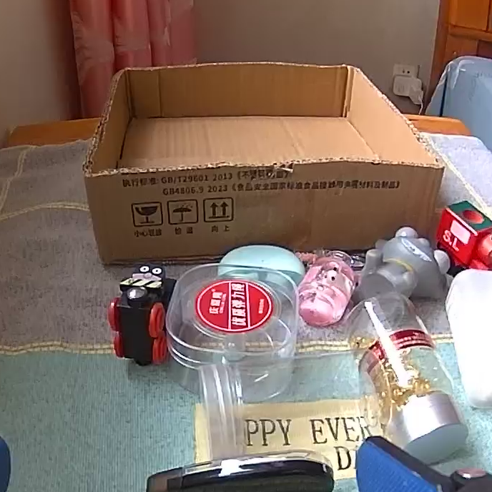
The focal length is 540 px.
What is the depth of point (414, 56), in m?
1.384
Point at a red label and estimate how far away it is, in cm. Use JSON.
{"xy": [232, 306], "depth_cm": 30.1}
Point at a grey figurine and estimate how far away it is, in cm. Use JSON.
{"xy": [402, 264], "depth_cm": 33.0}
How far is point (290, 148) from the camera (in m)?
0.492
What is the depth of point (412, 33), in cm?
133.1
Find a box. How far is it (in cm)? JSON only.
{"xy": [263, 183], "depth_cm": 34.7}
